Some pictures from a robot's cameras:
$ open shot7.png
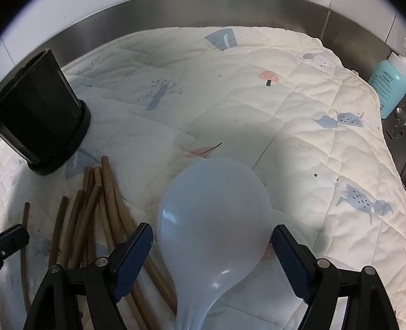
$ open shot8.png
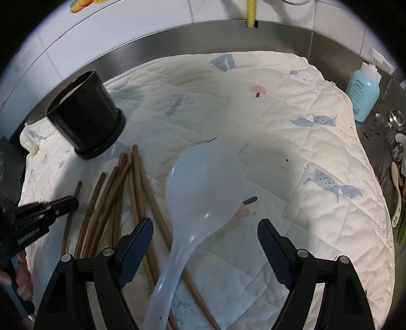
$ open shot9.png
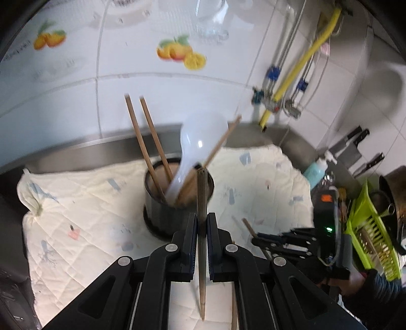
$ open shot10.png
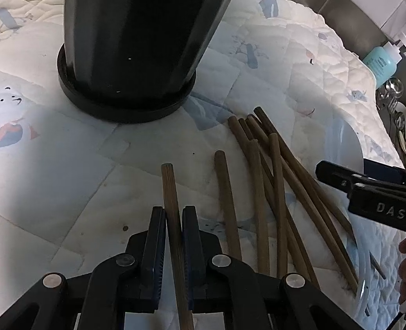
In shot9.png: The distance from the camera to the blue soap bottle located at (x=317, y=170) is 44.6cm.
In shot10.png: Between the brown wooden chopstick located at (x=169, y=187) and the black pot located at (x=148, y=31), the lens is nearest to the black pot.
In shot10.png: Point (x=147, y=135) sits 16.3cm from the camera.
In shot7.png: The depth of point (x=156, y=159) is 15.6cm.
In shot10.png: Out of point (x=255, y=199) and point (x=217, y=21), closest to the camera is point (x=217, y=21).
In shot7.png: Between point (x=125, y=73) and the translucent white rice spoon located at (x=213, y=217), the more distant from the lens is point (x=125, y=73).
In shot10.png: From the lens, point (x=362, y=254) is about 17.8cm away.
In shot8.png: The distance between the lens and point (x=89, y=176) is 19.8cm.
